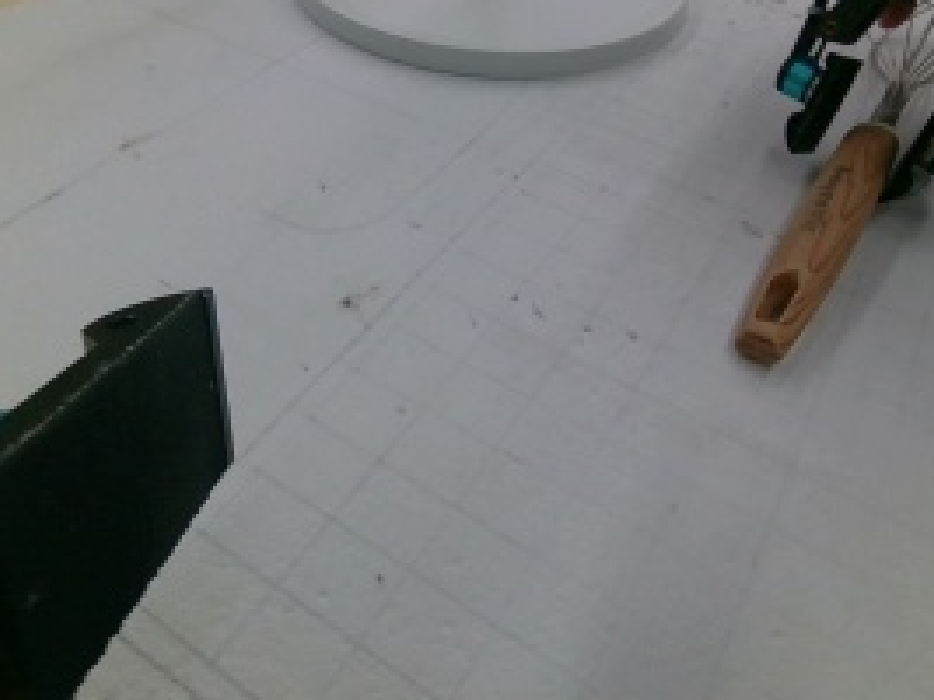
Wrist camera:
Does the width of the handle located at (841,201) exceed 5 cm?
nope
